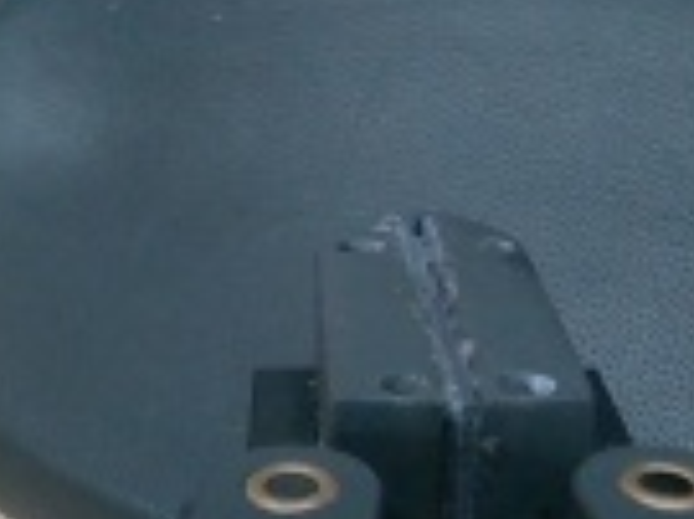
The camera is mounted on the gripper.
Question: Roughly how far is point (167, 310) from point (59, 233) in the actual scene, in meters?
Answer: 0.024 m

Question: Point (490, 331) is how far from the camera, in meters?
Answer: 0.089 m

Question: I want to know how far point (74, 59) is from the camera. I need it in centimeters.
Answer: 17.0 cm

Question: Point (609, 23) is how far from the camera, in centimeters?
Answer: 16.0 cm

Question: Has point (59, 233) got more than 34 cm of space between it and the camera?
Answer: No

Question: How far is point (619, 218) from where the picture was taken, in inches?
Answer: 5.4 in

